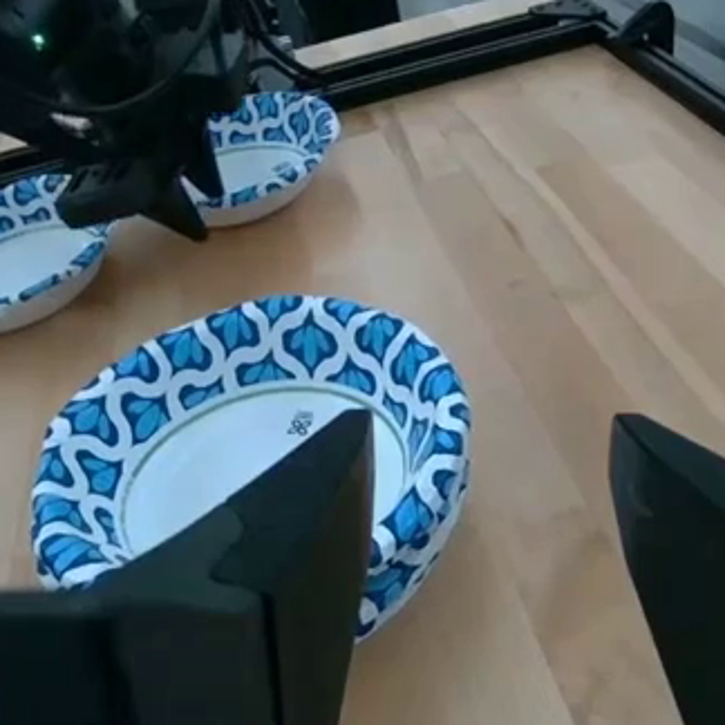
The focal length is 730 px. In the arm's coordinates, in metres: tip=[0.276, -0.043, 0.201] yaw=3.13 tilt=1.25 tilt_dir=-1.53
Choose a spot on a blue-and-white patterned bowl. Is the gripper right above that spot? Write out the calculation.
Blue-and-white patterned bowl: at (204, 406)
Going straight down, the gripper lands: below the picture
Error right in the picture ≈ -0.150 m
Error up in the picture ≈ 0.190 m
Picture right, in the arm's axes = (cos(yaw), sin(yaw)) = (cos(3.13), sin(3.13)) = (-1.000, 0.012)
Picture up, in the arm's axes = (-sin(yaw), cos(yaw)) = (-0.012, -1.000)
Move = error right × picture right + error up × picture up = -0.150 × (-1.000, 0.012) + 0.190 × (-0.012, -1.000) = (0.148, -0.192) m
Goal = tip + move = (0.276, -0.043) + (0.148, -0.192) = (0.424, -0.235) m
Distance to move = √(0.148² + (-0.192)²) = 0.242 m
Lined up (within 0.02 m)? 0.242 ≥ 0.02, so no
